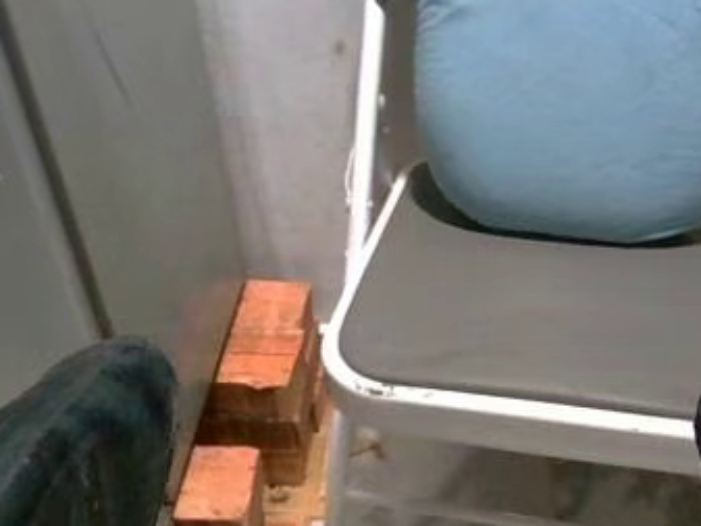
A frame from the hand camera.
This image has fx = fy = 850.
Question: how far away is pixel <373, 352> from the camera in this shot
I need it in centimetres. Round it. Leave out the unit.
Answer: 65

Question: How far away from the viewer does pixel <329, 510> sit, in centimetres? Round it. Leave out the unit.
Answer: 84

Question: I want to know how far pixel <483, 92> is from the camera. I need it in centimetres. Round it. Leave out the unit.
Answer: 73

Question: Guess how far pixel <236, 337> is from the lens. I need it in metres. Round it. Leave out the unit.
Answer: 1.00

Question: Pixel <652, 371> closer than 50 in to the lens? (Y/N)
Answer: Y

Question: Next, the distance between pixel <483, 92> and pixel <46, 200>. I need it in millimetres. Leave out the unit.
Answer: 373

